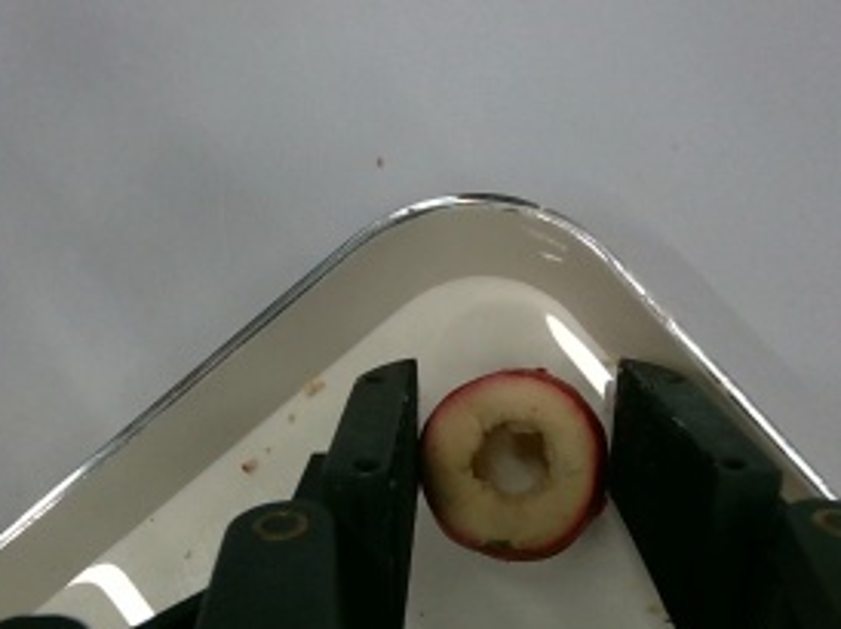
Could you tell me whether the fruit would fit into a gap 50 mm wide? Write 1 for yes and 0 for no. 1
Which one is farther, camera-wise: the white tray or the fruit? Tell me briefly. The white tray sits farther back.
